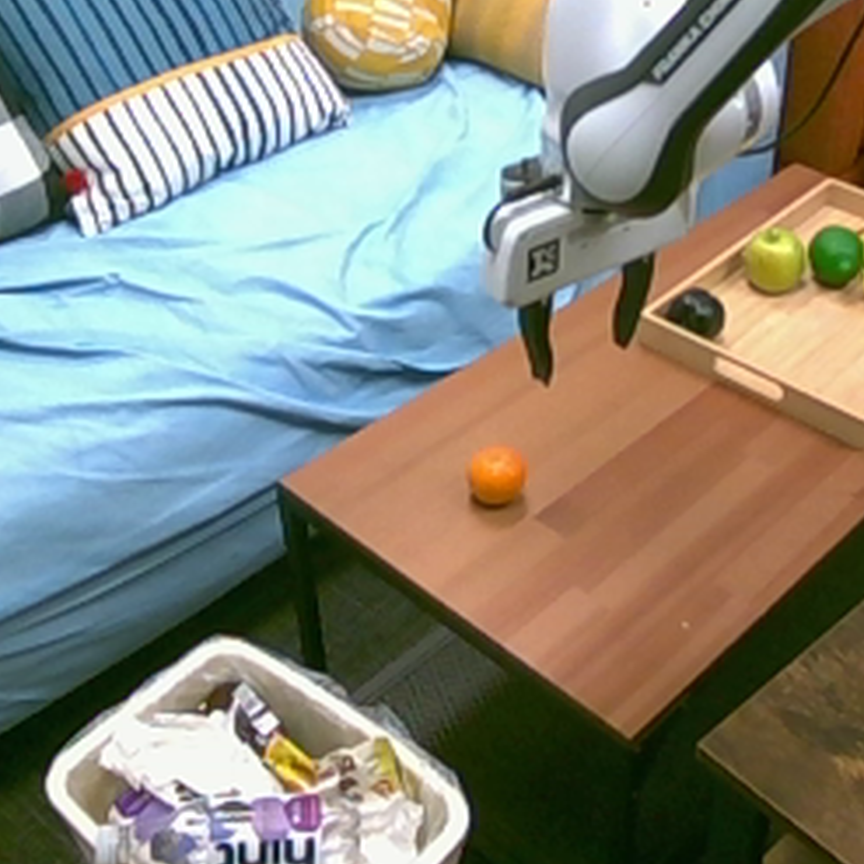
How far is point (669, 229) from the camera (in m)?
1.16
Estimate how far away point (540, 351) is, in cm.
114.5
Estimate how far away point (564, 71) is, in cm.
100.8
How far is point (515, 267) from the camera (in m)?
1.06
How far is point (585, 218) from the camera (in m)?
1.08
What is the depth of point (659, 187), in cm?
90.9
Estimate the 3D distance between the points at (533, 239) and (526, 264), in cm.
2.1
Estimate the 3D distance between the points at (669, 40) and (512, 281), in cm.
27.0
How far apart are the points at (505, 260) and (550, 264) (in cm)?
4.5
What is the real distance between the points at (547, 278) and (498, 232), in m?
0.06
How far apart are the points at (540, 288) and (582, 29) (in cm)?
21.1
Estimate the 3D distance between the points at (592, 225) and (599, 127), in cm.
20.1
